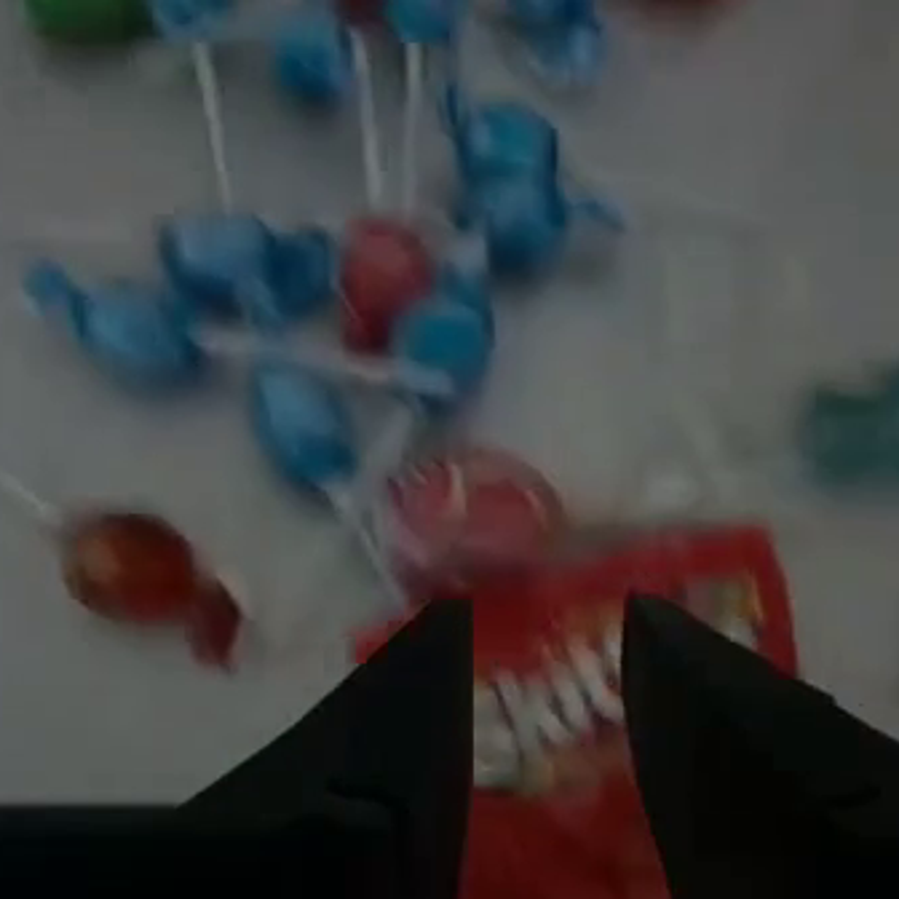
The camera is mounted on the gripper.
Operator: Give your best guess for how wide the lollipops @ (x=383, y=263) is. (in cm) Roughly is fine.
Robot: 2 centimetres
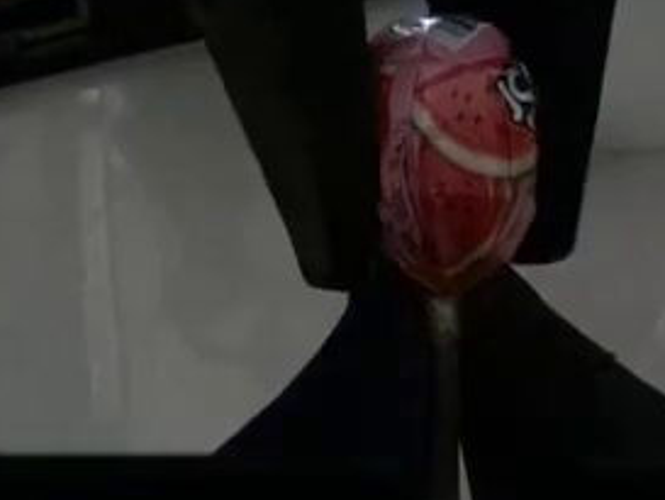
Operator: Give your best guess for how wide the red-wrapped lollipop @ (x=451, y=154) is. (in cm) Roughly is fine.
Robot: 2 centimetres
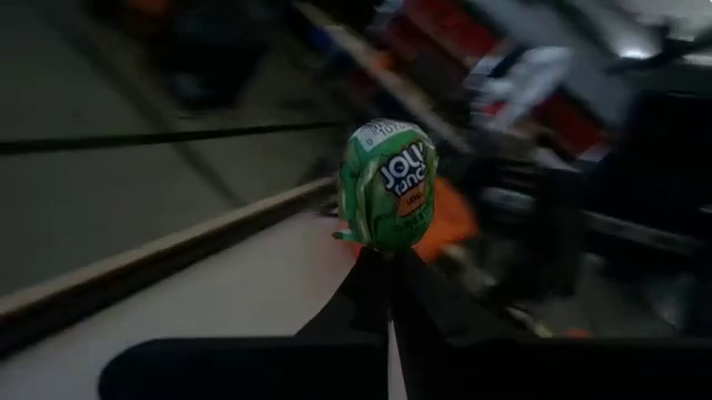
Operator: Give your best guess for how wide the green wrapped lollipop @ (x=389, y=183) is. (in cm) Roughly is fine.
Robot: 3 centimetres
